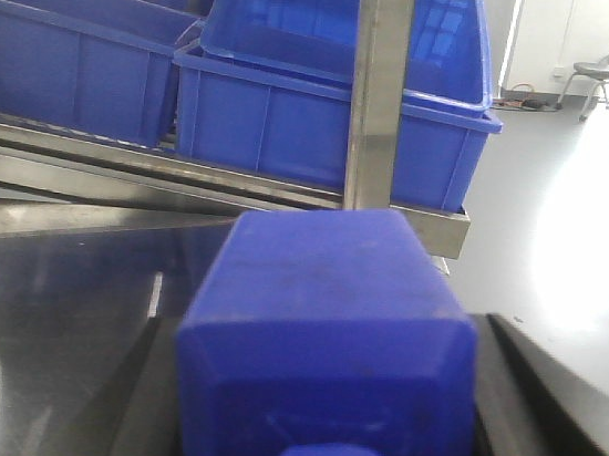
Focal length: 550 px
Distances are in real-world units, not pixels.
Question: Measure point [259, 140] to point [509, 394], straight line.
Answer: 72.7 cm

Question: I want the depth gap: how far behind point [509, 394] is point [43, 76]?
Answer: 72.3 cm

Question: So is point [128, 321] further from the camera than 100 cm, would you say? (yes/no)
Answer: no

Question: Okay, point [259, 140] versus point [507, 335]: which one's closer to the camera?
Answer: point [507, 335]

Question: Report the depth value at point [527, 260].
Answer: 217.1 cm

